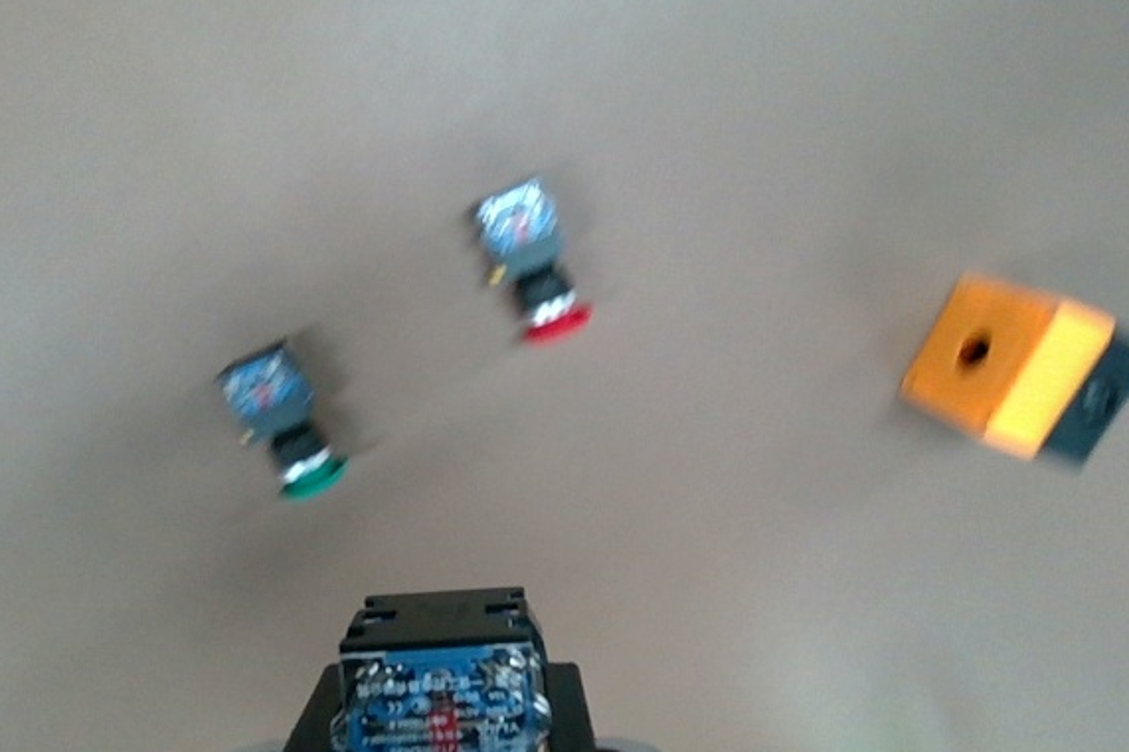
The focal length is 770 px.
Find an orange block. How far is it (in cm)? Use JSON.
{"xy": [1007, 357], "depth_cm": 38.8}
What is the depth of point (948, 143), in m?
0.406
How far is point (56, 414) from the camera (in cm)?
40.9
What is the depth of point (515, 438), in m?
0.443
